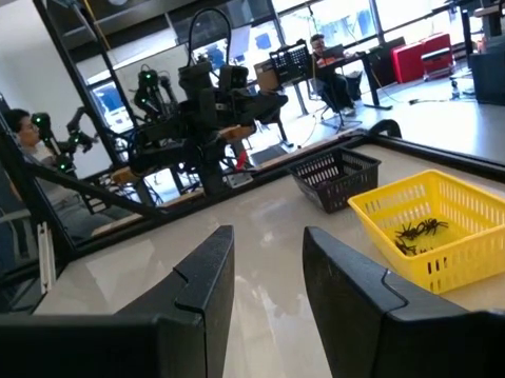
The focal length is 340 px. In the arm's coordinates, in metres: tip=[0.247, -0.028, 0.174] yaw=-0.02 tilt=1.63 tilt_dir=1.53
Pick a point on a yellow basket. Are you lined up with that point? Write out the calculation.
Yellow basket: pixel (473, 247)
Where the gripper would land if lowered vertically: below the image
Offset right in the image ~ 0.149 m
Offset up in the image ~ 0.162 m
Image right, in the arm's axes = (cos(yaw), sin(yaw)) = (cos(-0.02), sin(-0.02)) = (1.000, -0.020)
Image up, in the arm's axes = (-sin(yaw), cos(yaw)) = (0.020, 1.000)
Move = offset right * image right + offset up * image up = 0.149 * (1.000, -0.020) + 0.162 * (0.020, 1.000) = (0.152, 0.159) m
Target = tip + move = (0.247, -0.028) + (0.152, 0.159) = (0.399, 0.131) m
Length of the move = sqrt(0.152**2 + 0.159**2) = 0.220 m
Lined up (within 0.02 m)? 0.220 >= 0.02, so no
